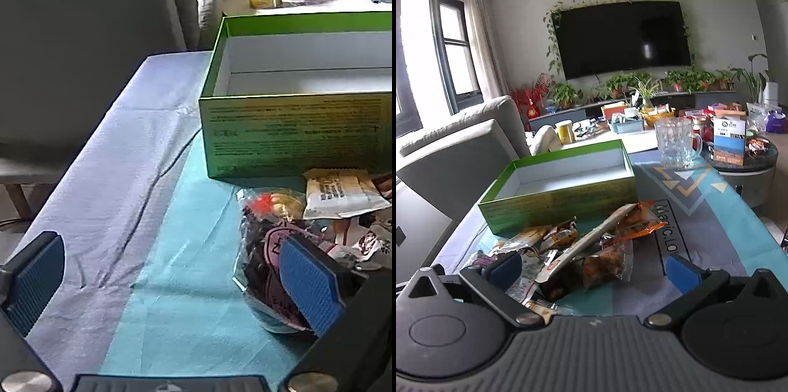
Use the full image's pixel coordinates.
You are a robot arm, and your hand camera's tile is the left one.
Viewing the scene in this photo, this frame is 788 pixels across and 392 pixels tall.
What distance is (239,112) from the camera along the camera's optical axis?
35.0 cm

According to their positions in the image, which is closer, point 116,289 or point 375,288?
point 375,288

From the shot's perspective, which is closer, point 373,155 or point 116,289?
point 116,289

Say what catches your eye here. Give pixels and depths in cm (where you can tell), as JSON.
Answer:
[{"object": "grey armchair", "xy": [39, 31], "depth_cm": 76.0}, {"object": "dark red packet", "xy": [267, 271]}, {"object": "open green box", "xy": [364, 128], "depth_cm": 34.2}]

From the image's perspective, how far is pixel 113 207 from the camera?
372 mm

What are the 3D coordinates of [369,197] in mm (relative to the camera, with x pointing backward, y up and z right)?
(-270, -3, 100)

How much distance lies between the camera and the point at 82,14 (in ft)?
2.380

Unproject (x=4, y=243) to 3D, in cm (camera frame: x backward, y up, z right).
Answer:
(-117.1, -13.1, -48.0)

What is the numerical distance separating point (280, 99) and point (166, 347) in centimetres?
18.6

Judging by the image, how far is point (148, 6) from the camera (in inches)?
27.98

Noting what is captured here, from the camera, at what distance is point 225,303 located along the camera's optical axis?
282 mm

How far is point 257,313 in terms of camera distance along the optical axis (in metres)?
0.234

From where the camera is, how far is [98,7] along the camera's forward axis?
713mm

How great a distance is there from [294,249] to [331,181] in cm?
19.8

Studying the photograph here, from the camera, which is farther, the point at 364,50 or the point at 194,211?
the point at 364,50

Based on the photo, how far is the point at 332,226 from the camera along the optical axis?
0.914 feet

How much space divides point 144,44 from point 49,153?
1.423ft

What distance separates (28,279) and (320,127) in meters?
0.276
